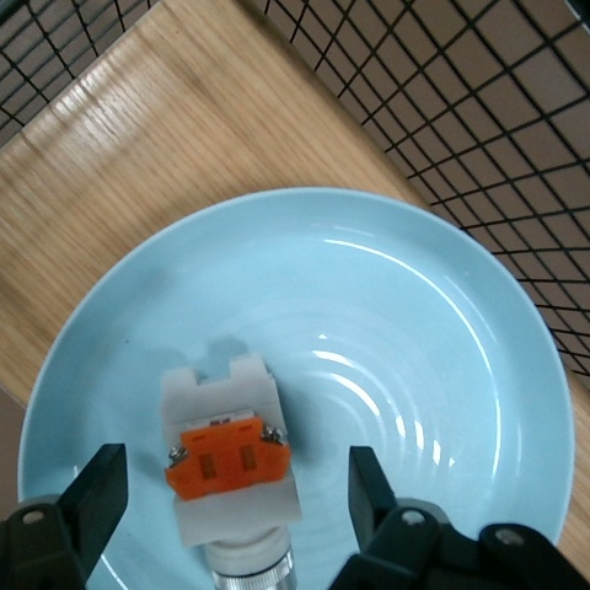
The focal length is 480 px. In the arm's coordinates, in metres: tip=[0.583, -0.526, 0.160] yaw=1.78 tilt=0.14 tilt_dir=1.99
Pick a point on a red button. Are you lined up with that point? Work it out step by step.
Red button: pixel (230, 467)
Going straight down, the gripper lands at: (237, 480)
Gap right in the picture ≈ -0.004 m
Gap up in the picture ≈ 0.017 m
Picture right, in the arm's axes = (cos(yaw), sin(yaw)) = (cos(1.78), sin(1.78)) = (-0.208, 0.978)
Picture up, in the arm's axes = (-sin(yaw), cos(yaw)) = (-0.978, -0.208)
Move = gap right × picture right + gap up × picture up = -0.004 × (-0.208, 0.978) + 0.017 × (-0.978, -0.208) = (-0.016, -0.007) m
Target = tip + move = (0.583, -0.526) + (-0.016, -0.007) = (0.567, -0.533) m
Length of the move = √((-0.016)² + (-0.007)²) = 0.017 m
Lined up (within 0.02 m)? 0.017 < 0.02, so yes
